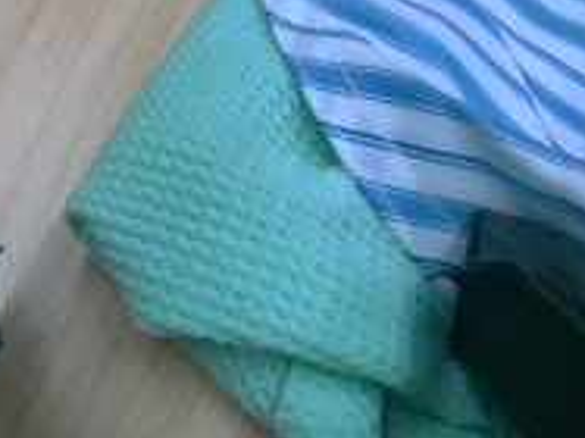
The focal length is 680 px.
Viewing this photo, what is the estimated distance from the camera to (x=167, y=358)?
0.330 feet

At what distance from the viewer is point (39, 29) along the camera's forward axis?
0.414 feet

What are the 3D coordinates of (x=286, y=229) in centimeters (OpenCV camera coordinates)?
(-0.1, 0.2, 9.2)

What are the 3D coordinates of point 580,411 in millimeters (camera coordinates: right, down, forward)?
(30, 21, 76)

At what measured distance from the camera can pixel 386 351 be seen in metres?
0.09

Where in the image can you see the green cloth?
[267, 301]

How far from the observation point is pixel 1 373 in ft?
0.31

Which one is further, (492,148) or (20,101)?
(20,101)

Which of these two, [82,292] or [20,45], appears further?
[20,45]

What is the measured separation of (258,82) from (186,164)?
0.64 inches

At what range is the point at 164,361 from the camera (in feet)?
0.33

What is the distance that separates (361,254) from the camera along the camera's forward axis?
0.307 feet

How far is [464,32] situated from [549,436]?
61mm

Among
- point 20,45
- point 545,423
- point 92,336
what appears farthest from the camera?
point 20,45

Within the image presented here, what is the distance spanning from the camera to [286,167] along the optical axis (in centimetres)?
9.6

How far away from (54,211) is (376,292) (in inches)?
2.14

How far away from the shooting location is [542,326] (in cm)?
8.1
